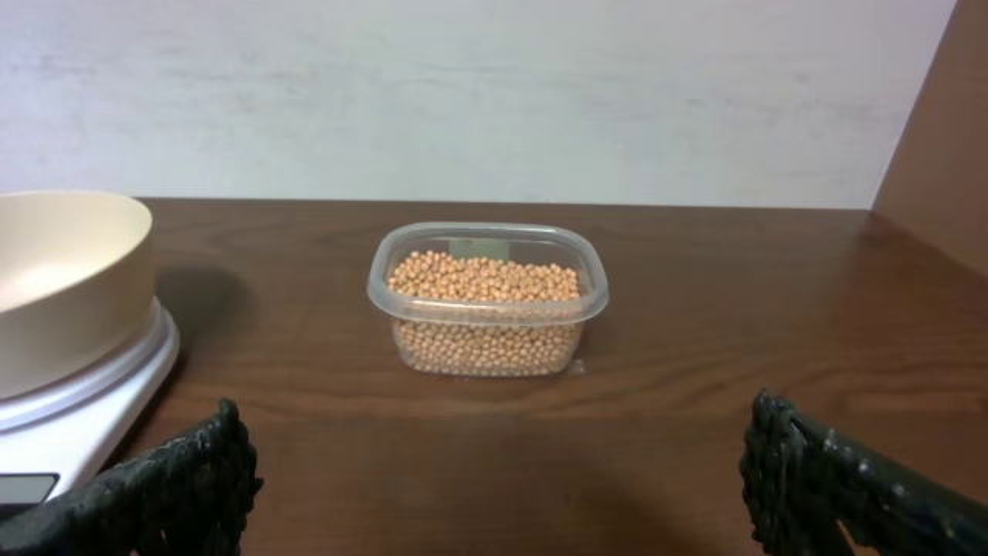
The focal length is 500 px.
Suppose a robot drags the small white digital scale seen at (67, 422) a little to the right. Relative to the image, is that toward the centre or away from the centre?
toward the centre
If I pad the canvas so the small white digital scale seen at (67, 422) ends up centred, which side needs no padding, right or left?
right
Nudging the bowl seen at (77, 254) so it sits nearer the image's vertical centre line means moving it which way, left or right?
right
